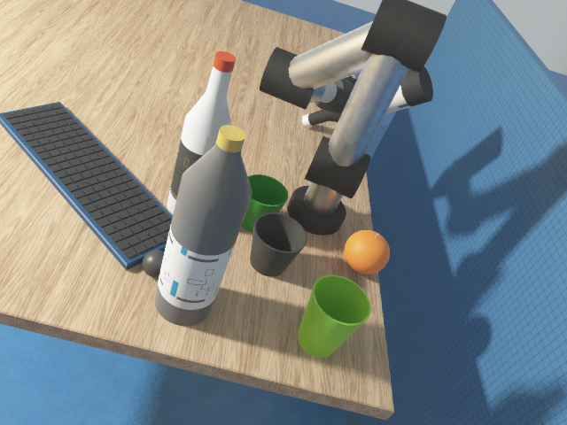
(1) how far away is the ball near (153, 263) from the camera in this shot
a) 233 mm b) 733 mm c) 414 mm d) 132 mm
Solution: b
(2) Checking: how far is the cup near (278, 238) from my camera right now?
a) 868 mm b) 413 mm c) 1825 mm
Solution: a
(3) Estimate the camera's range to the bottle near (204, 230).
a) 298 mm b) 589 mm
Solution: b
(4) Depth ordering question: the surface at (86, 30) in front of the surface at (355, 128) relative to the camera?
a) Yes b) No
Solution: b
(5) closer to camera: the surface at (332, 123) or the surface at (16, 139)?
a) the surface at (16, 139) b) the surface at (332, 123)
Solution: a
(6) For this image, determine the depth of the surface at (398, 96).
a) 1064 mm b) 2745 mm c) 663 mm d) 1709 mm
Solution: a
